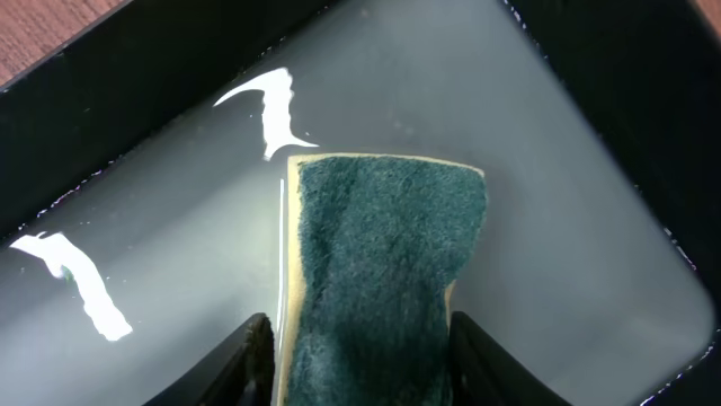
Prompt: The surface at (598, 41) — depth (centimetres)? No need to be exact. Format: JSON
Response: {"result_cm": 10}

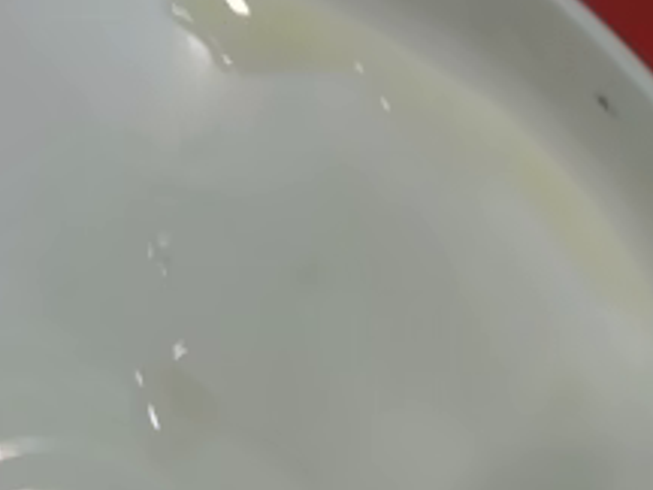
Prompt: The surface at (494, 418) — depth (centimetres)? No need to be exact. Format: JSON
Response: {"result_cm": 11}

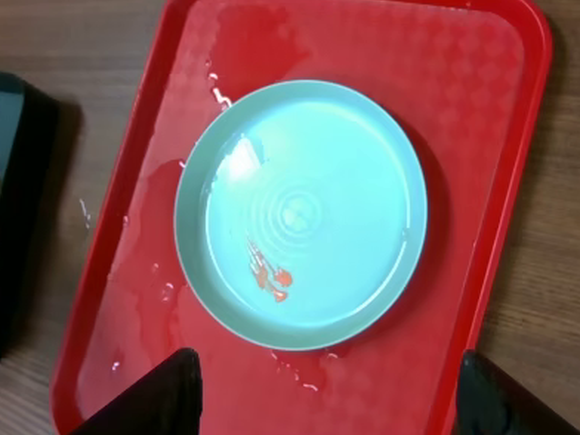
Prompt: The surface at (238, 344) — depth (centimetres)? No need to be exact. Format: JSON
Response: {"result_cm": 36}

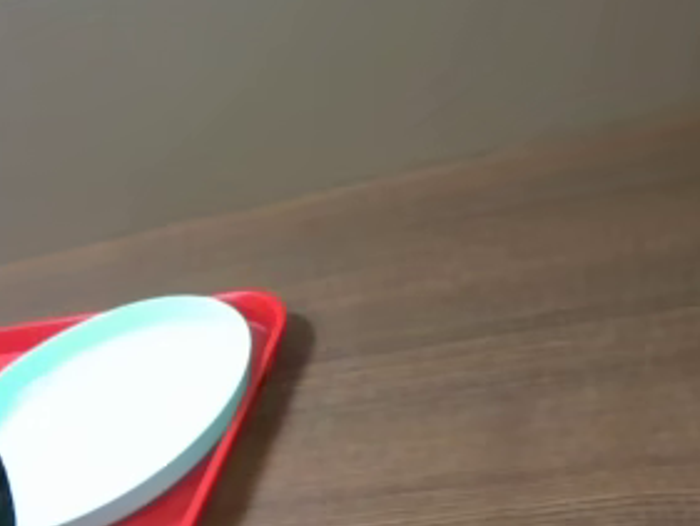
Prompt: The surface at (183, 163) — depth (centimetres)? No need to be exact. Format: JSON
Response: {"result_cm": 66}

